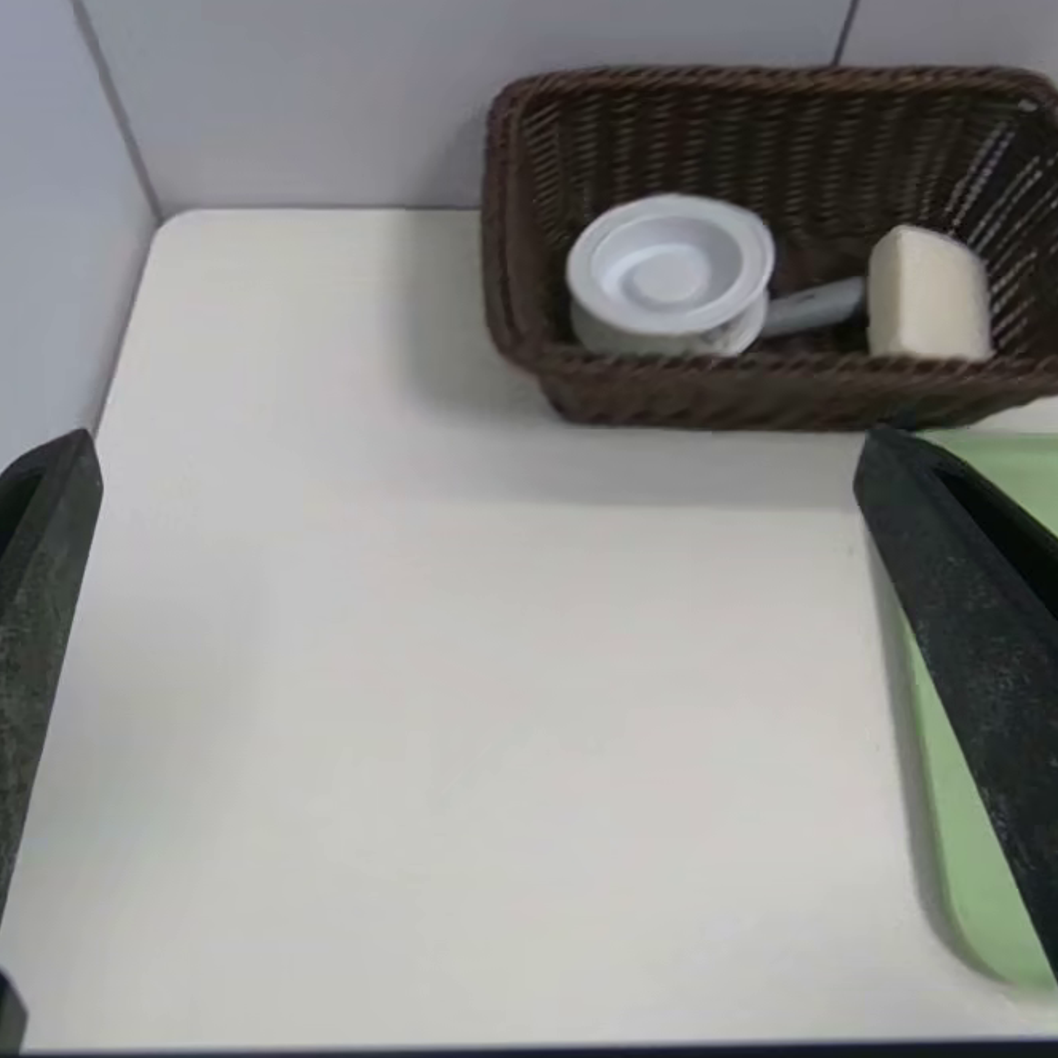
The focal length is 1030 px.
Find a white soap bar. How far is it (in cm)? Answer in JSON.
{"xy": [926, 275], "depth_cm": 52.7}
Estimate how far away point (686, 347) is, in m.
0.53
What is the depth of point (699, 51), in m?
0.55
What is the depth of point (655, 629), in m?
0.50
